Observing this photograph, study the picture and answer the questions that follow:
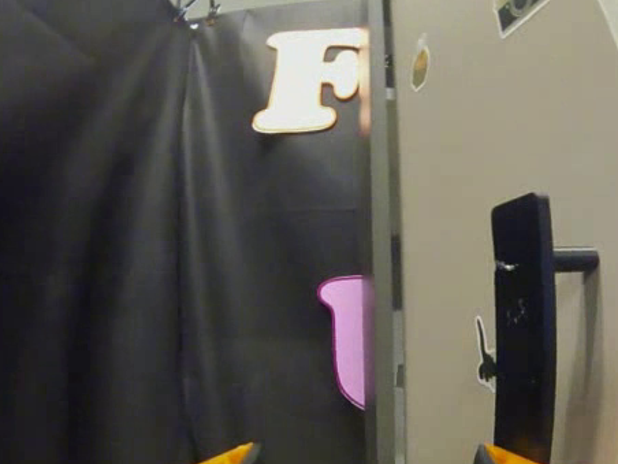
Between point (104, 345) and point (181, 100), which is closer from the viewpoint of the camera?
point (104, 345)

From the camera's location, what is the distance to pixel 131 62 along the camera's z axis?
0.778 metres

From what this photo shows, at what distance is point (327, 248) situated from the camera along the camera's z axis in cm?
79.6

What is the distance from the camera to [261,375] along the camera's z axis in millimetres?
787

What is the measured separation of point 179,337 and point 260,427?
0.839 feet

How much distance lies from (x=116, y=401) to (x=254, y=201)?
494 mm

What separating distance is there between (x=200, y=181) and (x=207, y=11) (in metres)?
0.603

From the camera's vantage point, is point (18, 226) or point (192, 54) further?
point (192, 54)

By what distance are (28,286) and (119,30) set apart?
56.6 centimetres

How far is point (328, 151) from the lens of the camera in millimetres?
827

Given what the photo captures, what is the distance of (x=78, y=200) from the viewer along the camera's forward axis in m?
0.640

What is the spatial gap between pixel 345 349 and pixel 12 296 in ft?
1.761

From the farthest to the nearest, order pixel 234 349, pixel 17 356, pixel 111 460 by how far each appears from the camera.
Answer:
pixel 234 349 > pixel 111 460 > pixel 17 356

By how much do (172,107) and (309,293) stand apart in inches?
21.76

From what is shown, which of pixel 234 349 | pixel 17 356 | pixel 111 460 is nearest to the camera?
pixel 17 356

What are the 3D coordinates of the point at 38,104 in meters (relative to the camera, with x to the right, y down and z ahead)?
(-0.412, -0.218, 0.538)

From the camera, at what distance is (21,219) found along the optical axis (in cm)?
51.1

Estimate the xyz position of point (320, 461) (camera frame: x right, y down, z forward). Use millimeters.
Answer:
(7, 503, 739)

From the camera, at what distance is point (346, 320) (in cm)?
72.2

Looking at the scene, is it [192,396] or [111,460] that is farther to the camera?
[192,396]

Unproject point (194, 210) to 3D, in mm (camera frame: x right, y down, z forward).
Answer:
(-233, -52, 866)

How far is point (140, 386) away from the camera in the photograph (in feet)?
2.345

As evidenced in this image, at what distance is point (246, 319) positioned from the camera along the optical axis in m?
0.809
